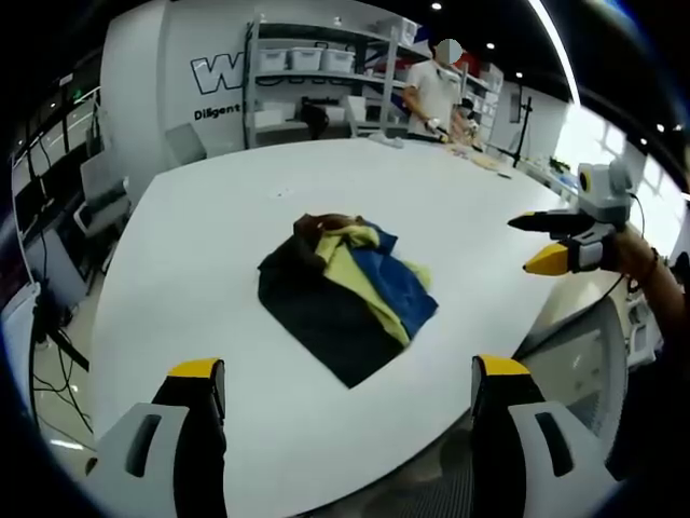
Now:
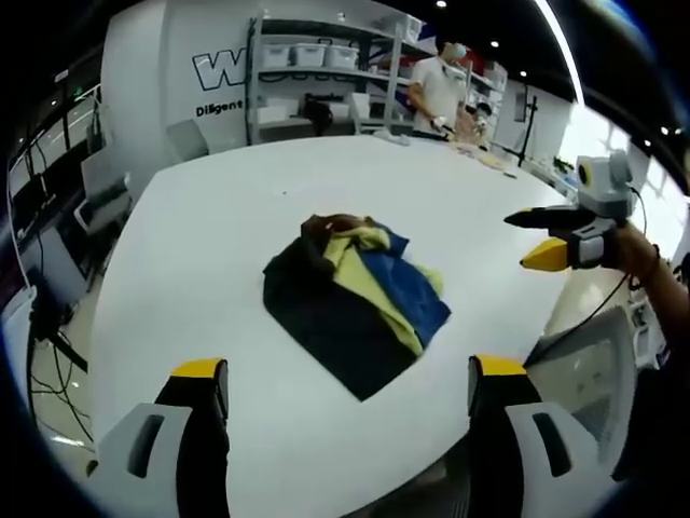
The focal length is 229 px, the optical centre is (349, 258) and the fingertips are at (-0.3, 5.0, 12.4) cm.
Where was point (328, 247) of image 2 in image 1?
[319, 245]
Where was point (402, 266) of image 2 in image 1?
[391, 262]
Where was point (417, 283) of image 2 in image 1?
[405, 278]
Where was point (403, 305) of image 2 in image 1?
[390, 298]
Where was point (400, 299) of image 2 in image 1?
[387, 292]
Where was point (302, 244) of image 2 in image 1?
[294, 242]
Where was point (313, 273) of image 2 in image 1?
[305, 269]
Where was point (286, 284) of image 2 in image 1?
[280, 281]
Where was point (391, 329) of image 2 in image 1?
[379, 321]
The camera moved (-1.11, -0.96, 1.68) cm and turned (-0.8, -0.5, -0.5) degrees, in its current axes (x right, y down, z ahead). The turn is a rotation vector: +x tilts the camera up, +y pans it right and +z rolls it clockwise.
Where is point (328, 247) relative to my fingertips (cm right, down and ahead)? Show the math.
In image 1: (319, 245)
Lens distortion: small
With the camera's turn undone = (319, 245) rotated by (0.8, 0.5, 0.5) degrees = (321, 242)
Parallax in x = 321 − 328 = -7 px, too small to triangulate
Depth ≈ 34.4 cm
Right of the camera = (x − centre x) × depth / focal length = (328 − 349) × 34.4 / 229 = -3.2 cm
Down from the camera = (y − centre y) × depth / focal length = (247 − 258) × 34.4 / 229 = -1.7 cm
Offset = (right, down, depth) − fingertips = (-3.2, -1.7, 34.4) − (-0.3, 5.0, 12.4) = (-2.9, -6.7, 22.0) cm
Between the fingers? no
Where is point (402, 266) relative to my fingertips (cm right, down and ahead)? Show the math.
In image 1: (391, 262)
Lens distortion: small
With the camera's turn undone = (391, 262) rotated by (0.8, 0.5, 0.5) degrees = (393, 259)
Parallax in x = 393 − 402 = -9 px, too small to triangulate
Depth ≈ 34.8 cm
Right of the camera = (x − centre x) × depth / focal length = (402 − 349) × 34.8 / 229 = 8.1 cm
Down from the camera = (y − centre y) × depth / focal length = (266 − 258) × 34.8 / 229 = 1.2 cm
Offset = (right, down, depth) − fingertips = (8.1, 1.2, 34.8) − (-0.3, 5.0, 12.4) = (8.4, -3.8, 22.4) cm
Between the fingers? no
